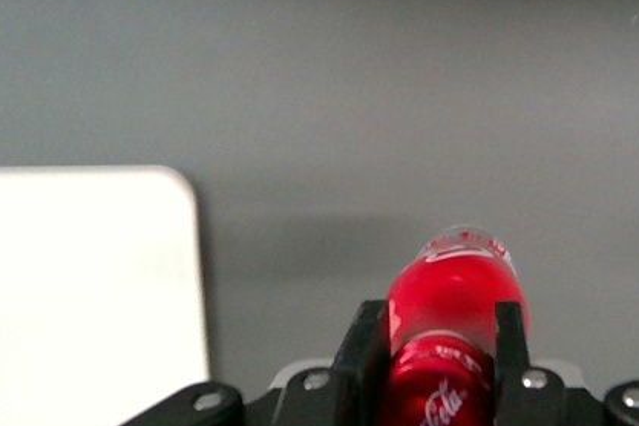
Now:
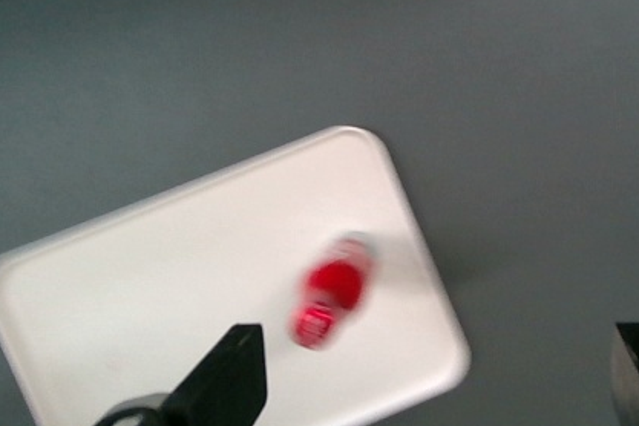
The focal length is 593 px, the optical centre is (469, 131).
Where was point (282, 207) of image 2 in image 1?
[91, 236]
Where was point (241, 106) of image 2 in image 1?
[81, 124]
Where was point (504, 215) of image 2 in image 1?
[308, 323]
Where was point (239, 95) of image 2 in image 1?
[83, 113]
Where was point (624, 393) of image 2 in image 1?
on the gripper
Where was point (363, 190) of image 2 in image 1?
[176, 249]
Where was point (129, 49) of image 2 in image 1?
out of view
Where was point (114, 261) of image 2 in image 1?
out of view
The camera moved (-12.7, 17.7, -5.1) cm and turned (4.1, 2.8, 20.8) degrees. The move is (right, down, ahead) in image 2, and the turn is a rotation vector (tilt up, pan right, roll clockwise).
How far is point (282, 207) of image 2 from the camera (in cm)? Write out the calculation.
Match in image 1: (91, 236)
Lens distortion: small
With the camera's turn undone = (91, 236) rotated by (-4.1, -2.8, -20.8) degrees = (114, 425)
Shift in y = 425 − 207 = 218 px
Pixels from centre = 425 − 131 = 294 px
Depth = (focal length × move down − pixels from centre × move ahead) ÷ shift = (593 × 17.7 − 294 × (-5.1)) ÷ 218 = (10496.1 − (-1499.4)) ÷ 218 = 11995.5 ÷ 218 = 55.0 cm
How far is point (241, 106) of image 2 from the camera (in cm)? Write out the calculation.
Match in image 1: (81, 124)
Lens distortion: small
With the camera's turn undone = (81, 124) rotated by (-4.1, -2.8, -20.8) degrees = (66, 316)
Shift in y = 316 − 106 = 210 px
Pixels from centre = 316 − 131 = 185 px
Depth = (focal length × move down − pixels from centre × move ahead) ÷ shift = (593 × 17.7 − 185 × (-5.1)) ÷ 210 = (10496.1 − (-943.5)) ÷ 210 = 11439.6 ÷ 210 = 54.5 cm
